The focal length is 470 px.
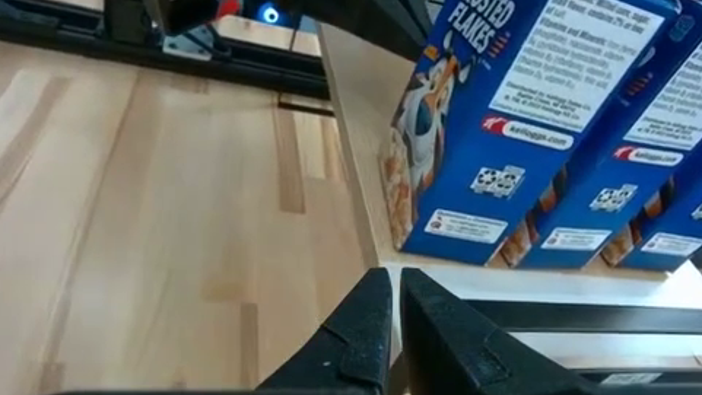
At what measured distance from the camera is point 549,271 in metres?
0.218

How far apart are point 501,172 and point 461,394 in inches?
4.64

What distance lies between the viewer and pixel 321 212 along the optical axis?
42.6 cm

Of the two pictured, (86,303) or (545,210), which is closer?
(545,210)

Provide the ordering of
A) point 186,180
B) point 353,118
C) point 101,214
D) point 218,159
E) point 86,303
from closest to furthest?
point 353,118 → point 86,303 → point 101,214 → point 186,180 → point 218,159

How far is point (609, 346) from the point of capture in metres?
0.191

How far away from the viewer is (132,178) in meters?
0.389

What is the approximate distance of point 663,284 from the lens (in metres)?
0.237

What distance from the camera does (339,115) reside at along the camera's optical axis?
0.905 feet

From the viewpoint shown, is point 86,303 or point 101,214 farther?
point 101,214

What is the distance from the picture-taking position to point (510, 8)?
0.143m

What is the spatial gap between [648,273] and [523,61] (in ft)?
0.540

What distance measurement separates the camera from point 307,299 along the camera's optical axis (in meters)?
0.349

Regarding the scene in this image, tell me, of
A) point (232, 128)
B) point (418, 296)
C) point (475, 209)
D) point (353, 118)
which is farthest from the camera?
point (232, 128)

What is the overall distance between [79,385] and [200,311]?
0.081 meters

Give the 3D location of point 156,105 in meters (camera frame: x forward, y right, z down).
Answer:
(0.474, -0.192, -0.091)

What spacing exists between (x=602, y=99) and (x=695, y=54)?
0.030 meters

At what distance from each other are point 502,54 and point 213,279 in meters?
0.264

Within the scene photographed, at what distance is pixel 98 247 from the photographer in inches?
13.03

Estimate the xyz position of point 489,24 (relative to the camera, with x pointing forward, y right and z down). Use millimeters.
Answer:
(152, 44, -55)

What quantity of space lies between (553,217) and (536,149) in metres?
0.043

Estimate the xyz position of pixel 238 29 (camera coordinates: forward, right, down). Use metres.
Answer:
(0.647, -0.151, -0.226)
